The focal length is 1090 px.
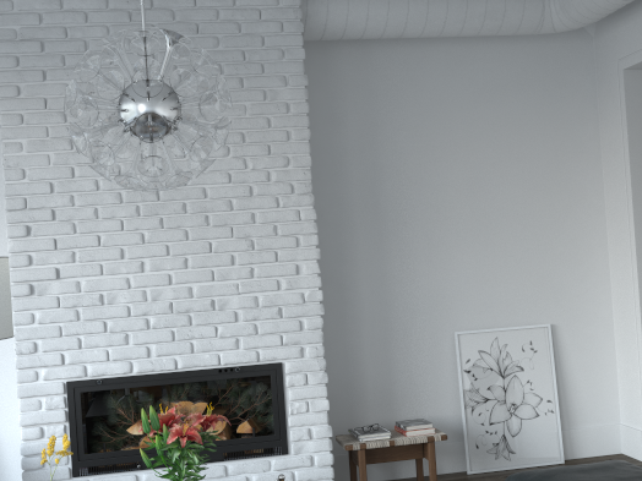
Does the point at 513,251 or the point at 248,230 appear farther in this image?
the point at 513,251

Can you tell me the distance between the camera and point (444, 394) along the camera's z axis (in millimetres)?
6809

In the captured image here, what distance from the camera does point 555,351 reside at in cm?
692

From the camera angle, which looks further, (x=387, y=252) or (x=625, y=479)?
(x=387, y=252)

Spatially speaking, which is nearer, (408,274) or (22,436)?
(22,436)

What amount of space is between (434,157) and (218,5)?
168 centimetres

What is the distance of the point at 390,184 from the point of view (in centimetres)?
679

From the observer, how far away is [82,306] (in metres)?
5.94

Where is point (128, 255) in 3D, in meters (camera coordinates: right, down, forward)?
(-1.04, 0.08, 5.97)

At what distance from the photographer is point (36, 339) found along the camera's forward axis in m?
5.91

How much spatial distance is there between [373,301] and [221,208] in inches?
49.5

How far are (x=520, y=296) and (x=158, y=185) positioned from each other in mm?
3713

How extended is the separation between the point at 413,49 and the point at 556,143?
1.11 metres

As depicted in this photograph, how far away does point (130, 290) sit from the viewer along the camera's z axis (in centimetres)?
598

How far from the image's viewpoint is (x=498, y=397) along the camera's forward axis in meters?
6.79

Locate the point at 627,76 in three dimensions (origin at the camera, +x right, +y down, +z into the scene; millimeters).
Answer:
(1899, -1017, 6615)

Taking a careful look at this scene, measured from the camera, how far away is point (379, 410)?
6748mm

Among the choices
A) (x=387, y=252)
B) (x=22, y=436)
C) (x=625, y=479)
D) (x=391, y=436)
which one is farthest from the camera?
(x=387, y=252)

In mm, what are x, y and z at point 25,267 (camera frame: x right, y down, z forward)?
(-1570, 144, 5906)

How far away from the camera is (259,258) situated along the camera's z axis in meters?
6.07

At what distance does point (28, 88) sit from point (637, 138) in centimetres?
359

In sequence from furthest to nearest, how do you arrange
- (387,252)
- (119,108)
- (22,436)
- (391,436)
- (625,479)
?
(387,252)
(391,436)
(22,436)
(625,479)
(119,108)

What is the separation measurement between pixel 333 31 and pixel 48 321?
90.1 inches
